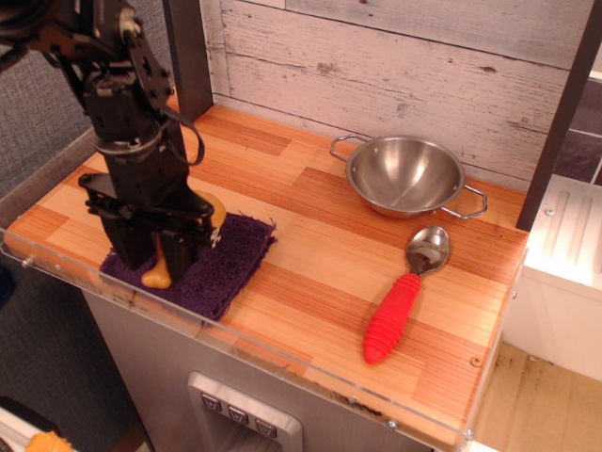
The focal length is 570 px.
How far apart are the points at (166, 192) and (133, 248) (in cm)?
6.0
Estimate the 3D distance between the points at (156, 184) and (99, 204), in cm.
6.1
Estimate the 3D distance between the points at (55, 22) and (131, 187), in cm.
13.7
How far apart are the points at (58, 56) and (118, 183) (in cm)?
8.5
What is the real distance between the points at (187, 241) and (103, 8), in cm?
15.8
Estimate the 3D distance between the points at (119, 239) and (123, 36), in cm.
15.1
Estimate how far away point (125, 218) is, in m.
0.39
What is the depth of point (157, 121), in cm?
35.7
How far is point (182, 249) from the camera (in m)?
0.37
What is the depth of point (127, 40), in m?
0.29
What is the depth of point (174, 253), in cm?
37.6
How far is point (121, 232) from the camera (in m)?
0.39
